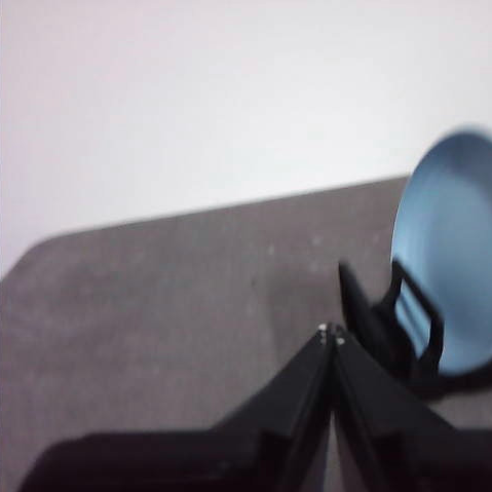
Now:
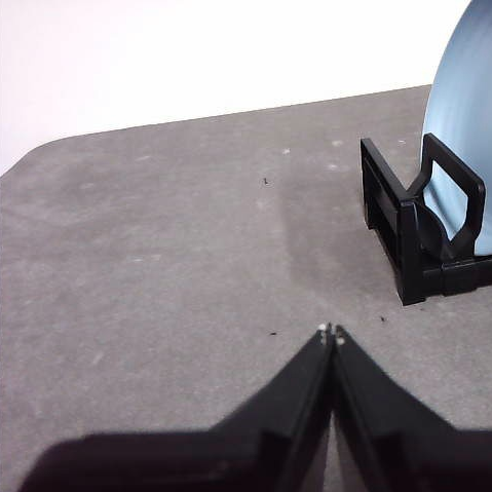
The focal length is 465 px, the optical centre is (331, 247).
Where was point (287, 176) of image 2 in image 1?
[273, 277]
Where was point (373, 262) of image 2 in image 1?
hidden
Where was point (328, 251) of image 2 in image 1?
hidden
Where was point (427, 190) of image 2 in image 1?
[398, 302]
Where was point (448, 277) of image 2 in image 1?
[417, 392]
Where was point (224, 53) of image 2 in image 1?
[213, 155]
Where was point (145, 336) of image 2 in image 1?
hidden
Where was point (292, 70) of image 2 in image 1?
[275, 167]
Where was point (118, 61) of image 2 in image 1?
[114, 164]
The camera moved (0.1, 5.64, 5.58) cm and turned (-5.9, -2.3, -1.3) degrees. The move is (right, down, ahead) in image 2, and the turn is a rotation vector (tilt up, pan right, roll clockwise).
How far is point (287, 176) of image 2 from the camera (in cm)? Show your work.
Match in image 1: (273, 277)
Lens distortion: small
Corrected for the turn = (273, 277) rotated by (5.9, 2.3, 1.3) degrees = (292, 228)
Shift in y = 228 - 176 = 52 px
Pixels from centre = 228 - 247 = -19 px
Depth = (focal length · move down - pixels from centre · move ahead) / shift = (465 · 5.64 - (-19) · 5.58) / 52 = (2622.6 - (-106.02)) / 52 = 2728.62 / 52 = 52.5 cm
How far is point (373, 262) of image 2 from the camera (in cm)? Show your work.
Match in image 1: hidden, so can't triangulate
Depth ≈ 36.5 cm
